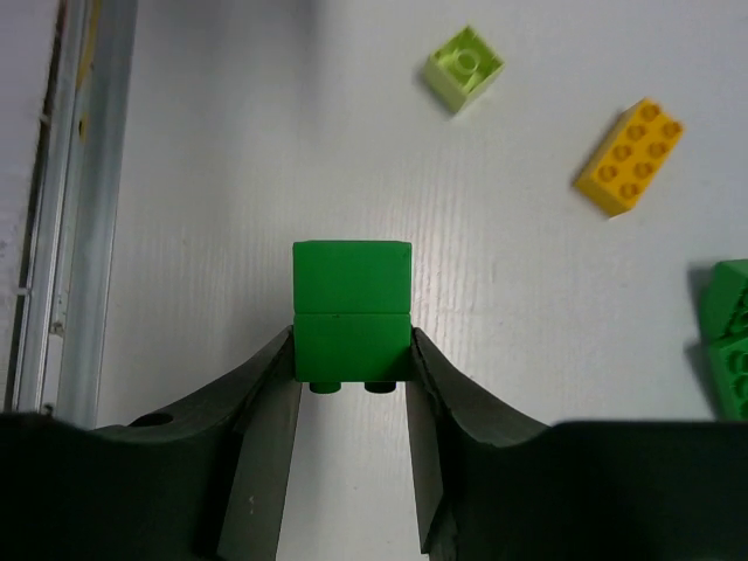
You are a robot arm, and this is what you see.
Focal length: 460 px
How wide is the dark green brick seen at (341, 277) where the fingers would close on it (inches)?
0.8in.

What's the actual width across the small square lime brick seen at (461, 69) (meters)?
0.037m.

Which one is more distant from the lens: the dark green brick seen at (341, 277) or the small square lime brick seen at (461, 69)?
The small square lime brick.

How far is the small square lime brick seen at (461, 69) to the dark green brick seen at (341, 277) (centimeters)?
18.7cm.

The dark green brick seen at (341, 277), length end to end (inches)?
1.2in.

